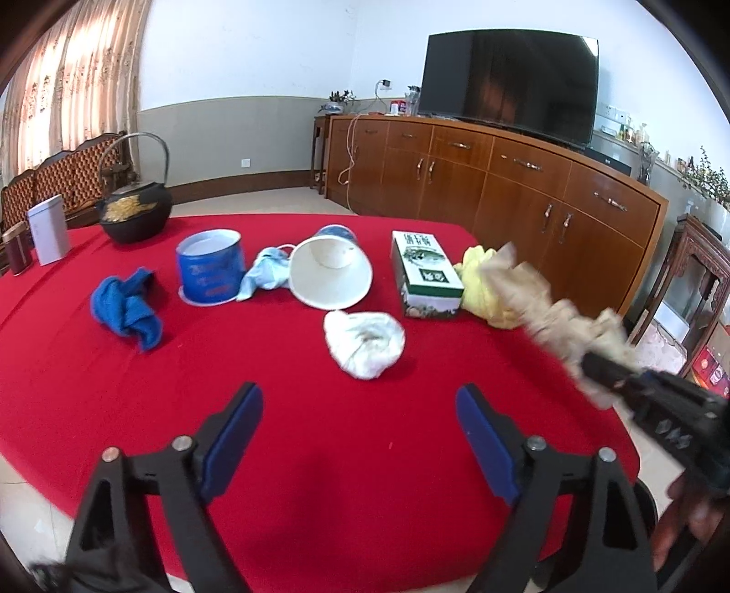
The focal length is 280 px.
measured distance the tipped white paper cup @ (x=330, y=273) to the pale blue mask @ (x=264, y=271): 0.065 m
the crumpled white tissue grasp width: 0.055 m
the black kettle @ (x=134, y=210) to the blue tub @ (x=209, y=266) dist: 0.261 m
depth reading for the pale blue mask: 0.252 m
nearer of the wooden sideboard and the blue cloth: the blue cloth
